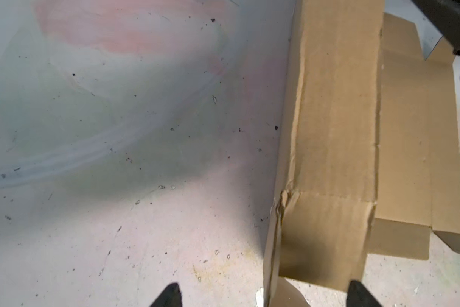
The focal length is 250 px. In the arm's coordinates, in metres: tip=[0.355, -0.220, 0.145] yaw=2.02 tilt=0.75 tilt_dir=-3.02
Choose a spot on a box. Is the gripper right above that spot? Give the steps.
Box: pixel (369, 180)
Where the gripper would land: (214, 247)
Error right in the image: about 0.036 m
Error up in the image: about 0.037 m
Image right, in the arm's axes = (cos(yaw), sin(yaw)) = (cos(2.02), sin(2.02)) = (-0.434, 0.901)
Image up, in the arm's axes = (-sin(yaw), cos(yaw)) = (-0.901, -0.434)
Move = error right * image right + error up * image up = 0.036 * (-0.434, 0.901) + 0.037 * (-0.901, -0.434) = (-0.049, 0.016) m
New position = tip + move = (0.355, -0.220) + (-0.049, 0.016) = (0.306, -0.204) m
Length of the move = sqrt((-0.049)^2 + 0.016^2) = 0.052 m
Lined up (within 0.02 m)? 0.052 >= 0.02, so no
